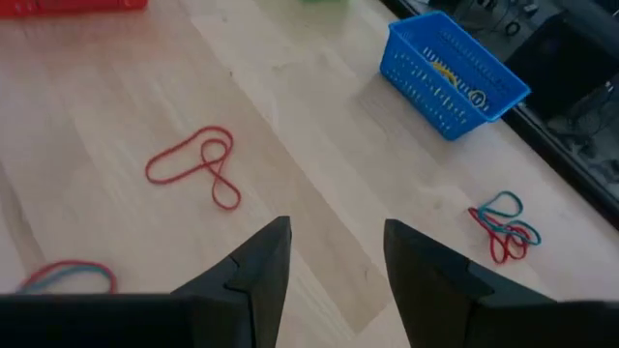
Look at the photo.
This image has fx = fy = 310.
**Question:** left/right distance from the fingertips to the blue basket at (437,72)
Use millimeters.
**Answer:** 119 mm right

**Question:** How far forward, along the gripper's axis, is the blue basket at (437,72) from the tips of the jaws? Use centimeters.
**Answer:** ~24.2 cm

